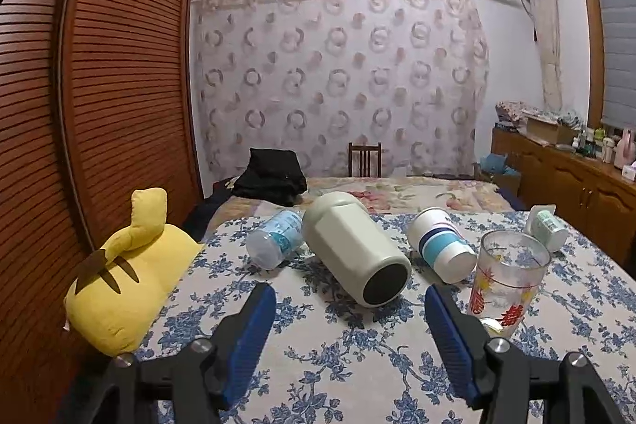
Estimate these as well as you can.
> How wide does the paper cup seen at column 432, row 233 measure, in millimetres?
Around 53 mm.
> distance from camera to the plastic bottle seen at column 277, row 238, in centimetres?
Around 34.0 cm.
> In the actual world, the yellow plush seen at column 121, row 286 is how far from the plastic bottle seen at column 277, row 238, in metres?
Around 0.393 m.
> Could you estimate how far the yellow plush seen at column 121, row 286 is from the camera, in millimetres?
Around 420 mm.
